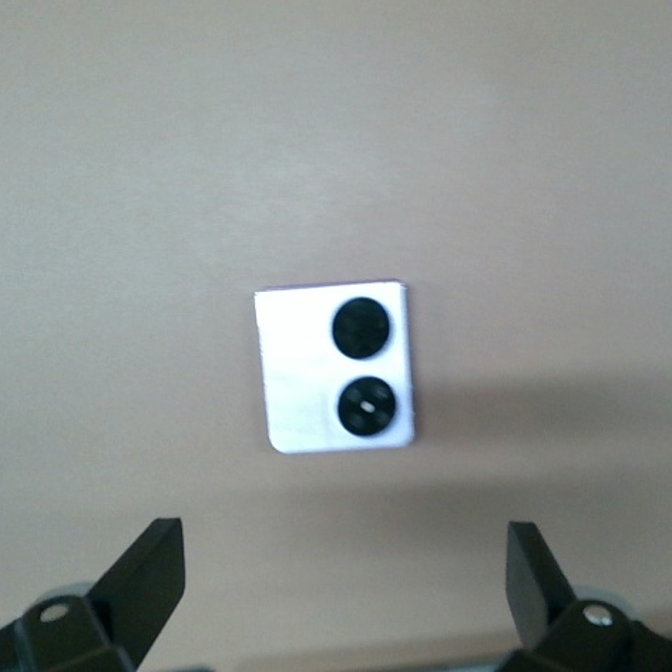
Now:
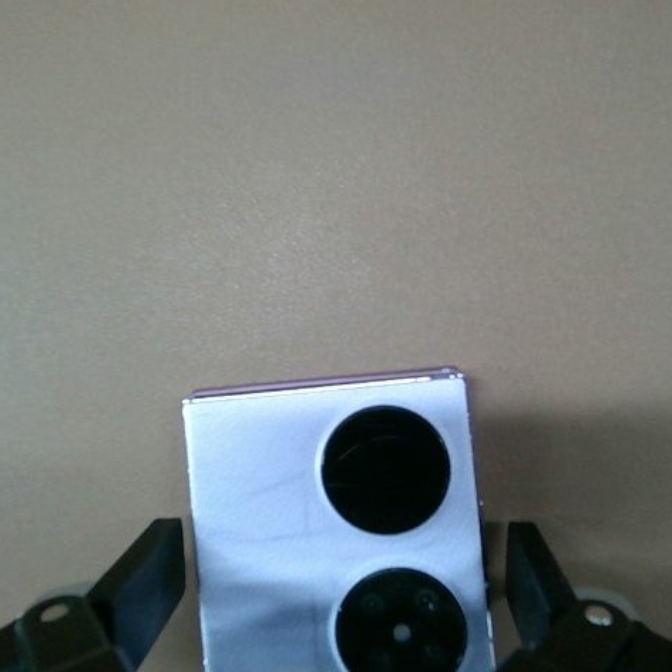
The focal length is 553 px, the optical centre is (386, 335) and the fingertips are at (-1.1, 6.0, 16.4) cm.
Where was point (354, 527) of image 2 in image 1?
[345, 356]
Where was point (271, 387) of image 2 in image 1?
[302, 287]
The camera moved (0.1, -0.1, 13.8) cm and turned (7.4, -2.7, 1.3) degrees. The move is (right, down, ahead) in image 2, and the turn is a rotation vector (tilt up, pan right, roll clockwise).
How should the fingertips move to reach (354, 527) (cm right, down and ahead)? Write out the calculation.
In image 1: (345, 356)
Lens distortion: small
Corrected for the turn = (345, 356) rotated by (-7.4, 2.7, -1.3) degrees = (372, 429)
Parallax in y = 429 - 527 = -98 px
Pixels from centre = 429 - 335 = 94 px
Depth = (focal length * move down - pixels from centre * move ahead) / parallax = (553 * (-0.1) - 94 * 13.8) / (-98) = (-55.3 - 1297.2) / (-98) = -1352.5 / (-98) = 13.8 cm
Right of the camera = (x - centre x) * depth / focal length = (354 - 386) * 13.8 / 553 = -0.8 cm
Down from the camera = (y - centre y) * depth / focal length = (527 - 335) * 13.8 / 553 = 4.8 cm
From the fingertips = (right, down, depth) - fingertips = (-0.8, 4.8, 13.8) - (-1.1, 6.0, 16.4) = (0.3, -1.2, -2.6) cm
Is that point where the fingertips would close? maybe
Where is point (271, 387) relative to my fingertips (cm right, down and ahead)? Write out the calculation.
In image 1: (302, 287)
Lens distortion: small
Corrected for the turn = (302, 287) rotated by (-7.4, 2.7, -1.3) degrees = (328, 360)
Parallax in x = 328 - 271 = 57 px
Pixels from centre = 328 - 386 = -58 px
Depth = (focal length * move right - pixels from centre * move ahead) / parallax = (553 * 0.1 - (-58) * 13.8) / 57 = (55.3 - (-800.4)) / 57 = 855.7 / 57 = 15.0 cm
Right of the camera = (x - centre x) * depth / focal length = (271 - 386) * 15.0 / 553 = -3.1 cm
Down from the camera = (y - centre y) * depth / focal length = (387 - 335) * 15.0 / 553 = 1.4 cm
From the fingertips = (right, down, depth) - fingertips = (-3.1, 1.4, 15.0) - (-1.1, 6.0, 16.4) = (-2.0, -4.6, -1.4) cm
Is that point where the fingertips would close? no
